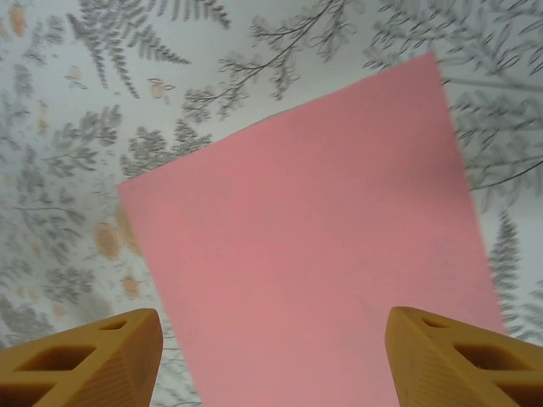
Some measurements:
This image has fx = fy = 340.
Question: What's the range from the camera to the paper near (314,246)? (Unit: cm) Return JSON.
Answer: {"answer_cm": 15.6}

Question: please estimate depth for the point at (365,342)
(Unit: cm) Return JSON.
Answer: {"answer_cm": 15.6}

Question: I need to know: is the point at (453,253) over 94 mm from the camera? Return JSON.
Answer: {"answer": true}

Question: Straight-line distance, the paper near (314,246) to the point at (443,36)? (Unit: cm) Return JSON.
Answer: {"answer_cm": 9.6}

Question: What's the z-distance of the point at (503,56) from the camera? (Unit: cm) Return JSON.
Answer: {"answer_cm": 10.2}

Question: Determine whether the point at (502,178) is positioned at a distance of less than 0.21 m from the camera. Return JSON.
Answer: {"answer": true}

